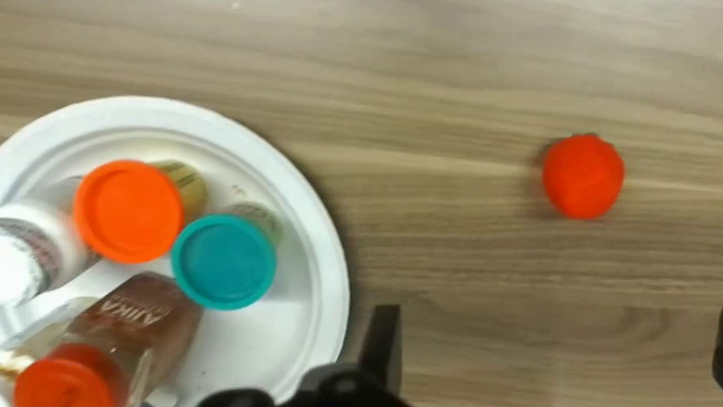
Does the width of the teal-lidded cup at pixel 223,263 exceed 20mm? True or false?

true

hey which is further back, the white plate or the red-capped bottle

white plate

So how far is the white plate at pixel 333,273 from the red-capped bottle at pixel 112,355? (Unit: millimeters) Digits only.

117

